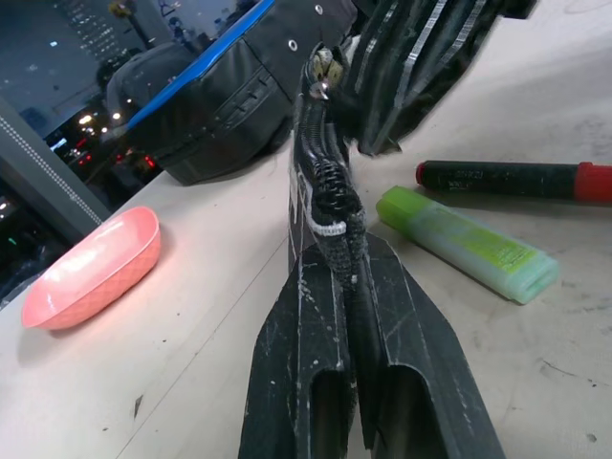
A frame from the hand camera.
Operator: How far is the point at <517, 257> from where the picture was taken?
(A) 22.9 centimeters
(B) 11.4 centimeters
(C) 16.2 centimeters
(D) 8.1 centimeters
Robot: C
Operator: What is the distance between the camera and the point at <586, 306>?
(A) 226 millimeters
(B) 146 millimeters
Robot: B
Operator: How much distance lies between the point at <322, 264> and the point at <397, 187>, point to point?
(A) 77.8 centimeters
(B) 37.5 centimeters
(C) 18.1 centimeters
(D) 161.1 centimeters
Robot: C
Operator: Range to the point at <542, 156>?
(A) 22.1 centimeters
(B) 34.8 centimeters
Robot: A
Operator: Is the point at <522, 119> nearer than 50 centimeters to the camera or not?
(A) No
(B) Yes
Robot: B
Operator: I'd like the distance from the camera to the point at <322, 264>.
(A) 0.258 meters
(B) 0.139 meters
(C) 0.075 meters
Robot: C
